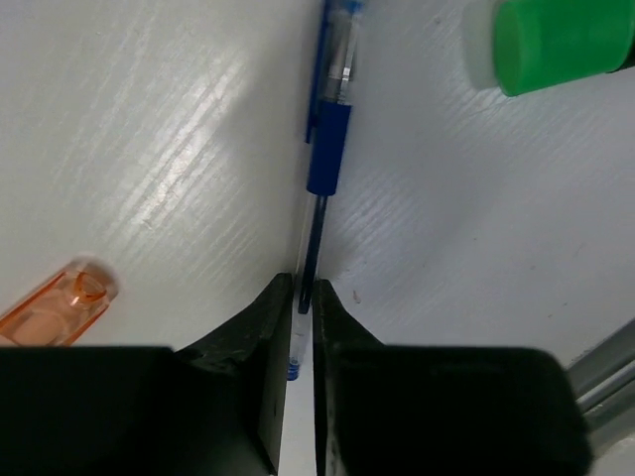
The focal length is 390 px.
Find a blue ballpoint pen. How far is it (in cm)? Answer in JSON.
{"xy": [327, 149], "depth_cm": 12.3}
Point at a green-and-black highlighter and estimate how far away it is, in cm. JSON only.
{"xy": [556, 40], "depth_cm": 10.6}
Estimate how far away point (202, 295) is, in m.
0.151
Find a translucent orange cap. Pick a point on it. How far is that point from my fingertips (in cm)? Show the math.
Where the fingertips would meet: at (301, 285), depth ≈ 14.9 cm
Translucent orange cap: at (55, 309), depth ≈ 13.8 cm
Forward = object depth − fingertip depth = 13.8 − 14.9 = -1.1 cm
Right of the fingertips ≈ -8.8 cm
Down from the fingertips ≈ 0.8 cm
Total distance = √(forward² + right² + down²) = √((-1.1)² + (-8.8)² + 0.8²) = 8.9 cm
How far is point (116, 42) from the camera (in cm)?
11.1
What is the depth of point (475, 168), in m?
0.136
